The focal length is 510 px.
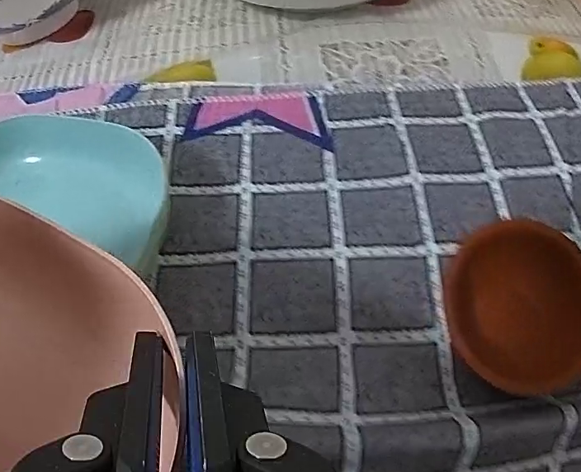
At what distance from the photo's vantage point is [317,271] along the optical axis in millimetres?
220

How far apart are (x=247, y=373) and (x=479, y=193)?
0.461ft

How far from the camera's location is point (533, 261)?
0.196 m

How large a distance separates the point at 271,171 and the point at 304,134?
29 mm

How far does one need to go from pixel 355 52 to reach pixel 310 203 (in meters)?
0.111

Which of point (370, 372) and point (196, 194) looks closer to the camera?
point (370, 372)

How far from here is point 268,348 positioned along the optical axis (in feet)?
0.668

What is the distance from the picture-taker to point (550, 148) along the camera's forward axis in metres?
0.251

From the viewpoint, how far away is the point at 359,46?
294 millimetres

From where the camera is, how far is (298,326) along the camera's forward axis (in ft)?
0.684

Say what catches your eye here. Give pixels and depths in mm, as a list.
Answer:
- grey checked cloth [370,183]: 246 mm

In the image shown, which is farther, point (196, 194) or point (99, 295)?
point (196, 194)

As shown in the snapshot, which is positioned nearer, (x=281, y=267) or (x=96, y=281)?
(x=96, y=281)

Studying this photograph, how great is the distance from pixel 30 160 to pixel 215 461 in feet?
0.742

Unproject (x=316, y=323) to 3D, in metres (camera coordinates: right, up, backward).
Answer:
(0.011, -0.036, -0.209)

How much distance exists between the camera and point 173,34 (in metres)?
0.326

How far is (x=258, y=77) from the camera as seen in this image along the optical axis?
28.4 centimetres

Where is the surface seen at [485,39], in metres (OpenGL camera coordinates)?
(0.133, 0.123, -0.298)
